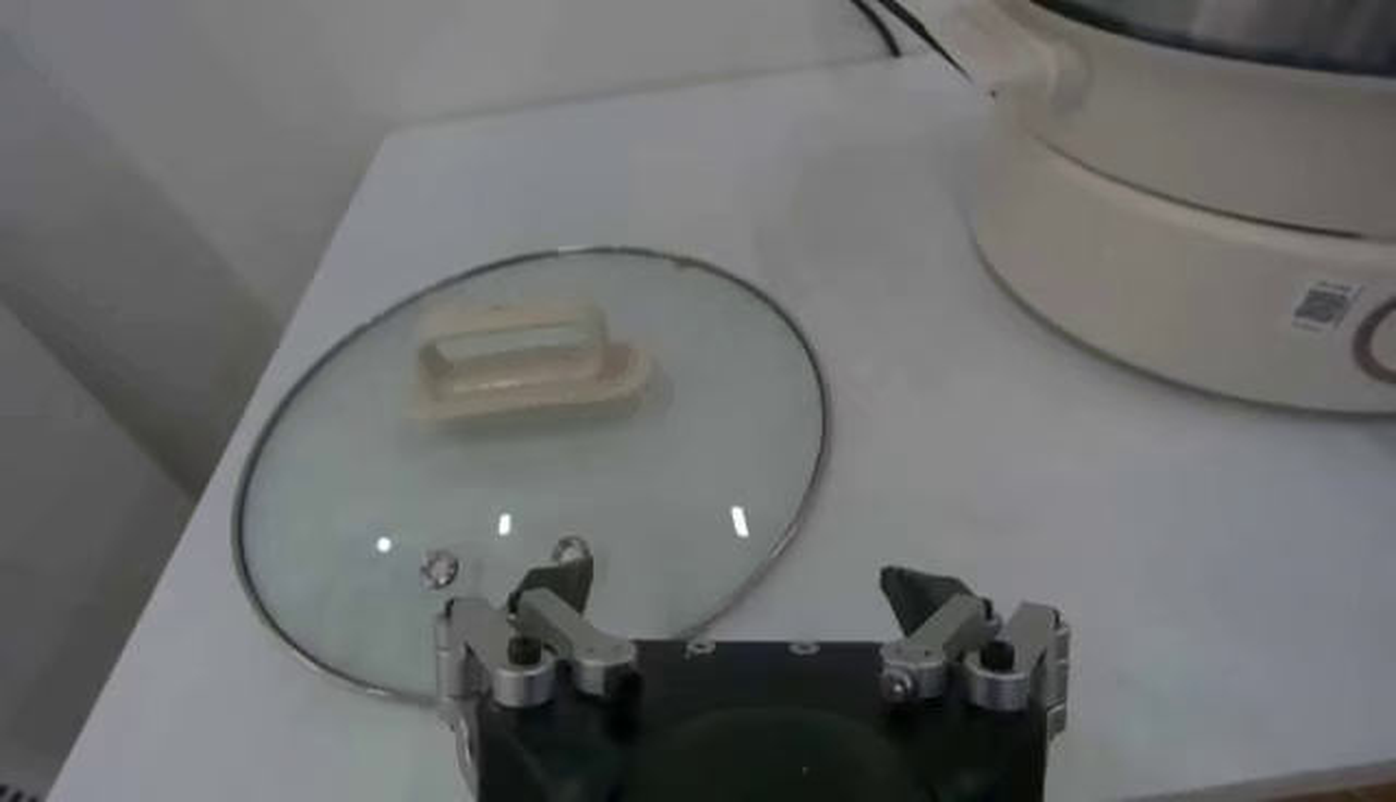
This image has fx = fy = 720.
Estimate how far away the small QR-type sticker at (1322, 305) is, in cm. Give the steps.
True span ≈ 2.1 cm
Edges: (1310, 332), (1335, 281)
Span in the image = √((1335 − 1310)² + (332 − 281)²) = 57 px
Distance = focal length × true span / span in the image = 720 × 2.1 / 57 = 26.5 cm
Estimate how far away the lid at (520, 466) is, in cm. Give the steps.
True span ≈ 28.0 cm
Edges: (235, 540), (822, 388)
Span in the image = √((822 − 235)² + (540 − 388)²) = 606 px
Distance = focal length × true span / span in the image = 720 × 28.0 / 606 = 33.3 cm
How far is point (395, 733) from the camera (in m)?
0.257
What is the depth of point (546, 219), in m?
0.496
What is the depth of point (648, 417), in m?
0.347
